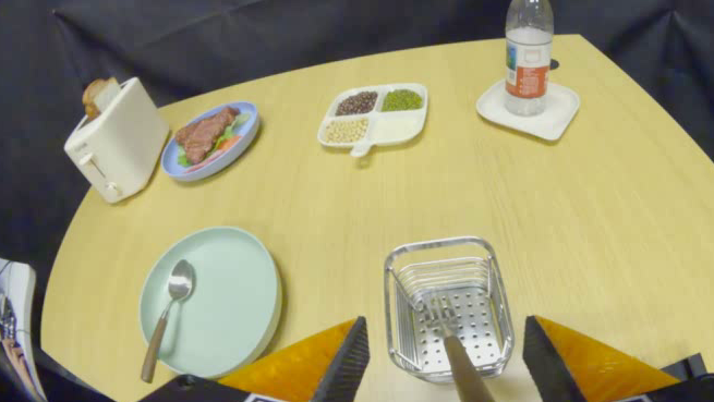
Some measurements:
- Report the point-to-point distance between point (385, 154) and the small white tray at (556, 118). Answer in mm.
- 240 millimetres
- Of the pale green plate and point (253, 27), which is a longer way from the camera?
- Point (253, 27)
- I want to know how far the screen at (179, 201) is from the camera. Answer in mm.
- No screen in view
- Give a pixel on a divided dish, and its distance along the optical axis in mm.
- (374, 114), 506 millimetres
